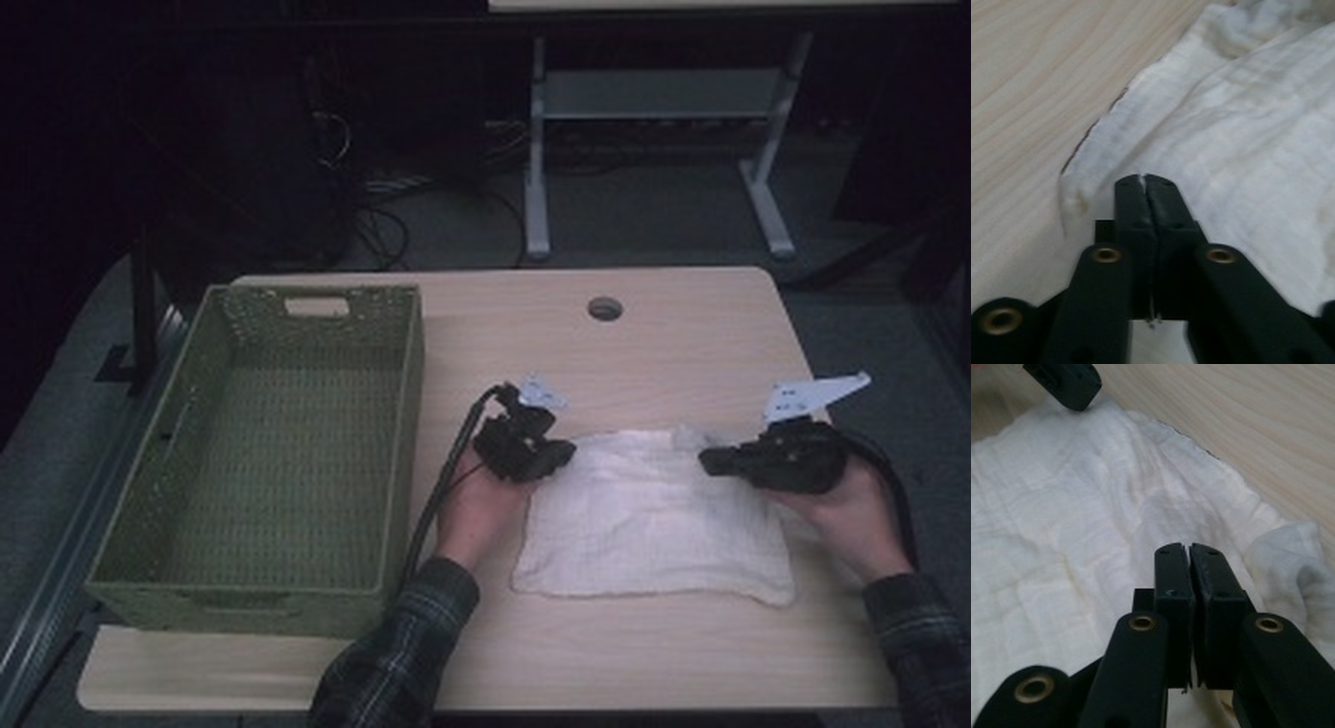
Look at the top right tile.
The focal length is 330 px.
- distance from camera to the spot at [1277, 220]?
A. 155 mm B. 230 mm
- A. 155 mm
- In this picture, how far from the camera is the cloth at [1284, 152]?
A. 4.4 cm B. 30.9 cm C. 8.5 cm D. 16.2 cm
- D. 16.2 cm
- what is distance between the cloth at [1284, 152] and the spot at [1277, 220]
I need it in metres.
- 0.032 m.
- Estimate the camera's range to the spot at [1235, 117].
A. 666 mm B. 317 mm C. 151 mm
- C. 151 mm
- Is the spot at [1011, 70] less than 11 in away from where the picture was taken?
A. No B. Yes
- B. Yes
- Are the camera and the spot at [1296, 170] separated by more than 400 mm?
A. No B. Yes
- A. No
